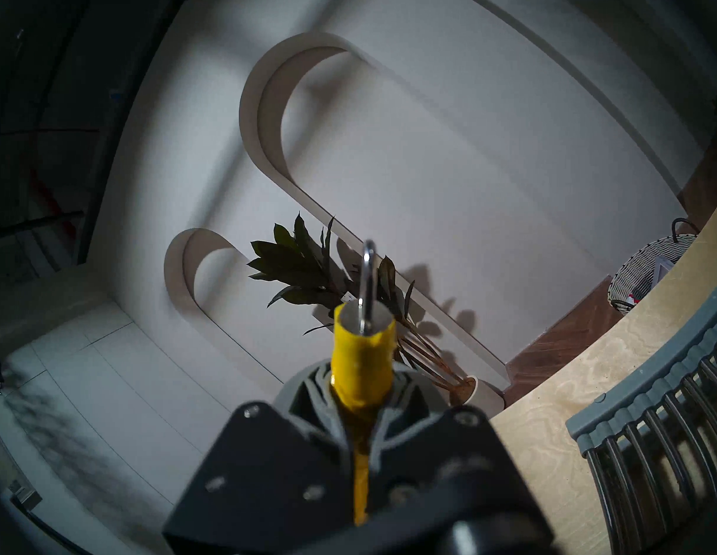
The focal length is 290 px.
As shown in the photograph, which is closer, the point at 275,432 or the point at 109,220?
the point at 275,432

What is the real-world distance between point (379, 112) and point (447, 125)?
1.184 feet

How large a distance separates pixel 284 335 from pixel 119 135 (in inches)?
76.22

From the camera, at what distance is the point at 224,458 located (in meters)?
0.06

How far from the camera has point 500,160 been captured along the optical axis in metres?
1.21

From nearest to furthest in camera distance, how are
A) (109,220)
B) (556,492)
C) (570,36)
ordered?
(556,492), (570,36), (109,220)

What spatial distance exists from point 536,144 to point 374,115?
2.681 ft

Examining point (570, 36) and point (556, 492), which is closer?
point (556, 492)

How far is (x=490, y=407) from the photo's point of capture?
54.17 inches

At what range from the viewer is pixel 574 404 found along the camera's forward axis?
0.29 metres

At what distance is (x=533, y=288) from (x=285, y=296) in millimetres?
1325

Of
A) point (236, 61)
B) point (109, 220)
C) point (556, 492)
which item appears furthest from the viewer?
point (109, 220)

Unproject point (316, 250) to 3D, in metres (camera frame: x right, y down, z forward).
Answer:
(-0.229, -0.145, 1.545)

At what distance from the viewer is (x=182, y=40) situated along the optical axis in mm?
1427

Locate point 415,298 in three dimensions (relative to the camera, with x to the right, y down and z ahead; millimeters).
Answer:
(308, 117, 1552)

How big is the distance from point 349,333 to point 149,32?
253.5 cm

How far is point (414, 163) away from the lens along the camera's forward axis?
1492 millimetres

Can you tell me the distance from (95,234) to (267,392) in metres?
1.97

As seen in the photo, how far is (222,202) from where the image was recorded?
165.6 centimetres

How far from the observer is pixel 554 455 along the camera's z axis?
0.880 ft

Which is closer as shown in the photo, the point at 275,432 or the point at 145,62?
the point at 275,432

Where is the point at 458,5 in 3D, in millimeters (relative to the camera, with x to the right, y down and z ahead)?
(442, -1211, 1048)

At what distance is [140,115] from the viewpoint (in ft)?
5.42
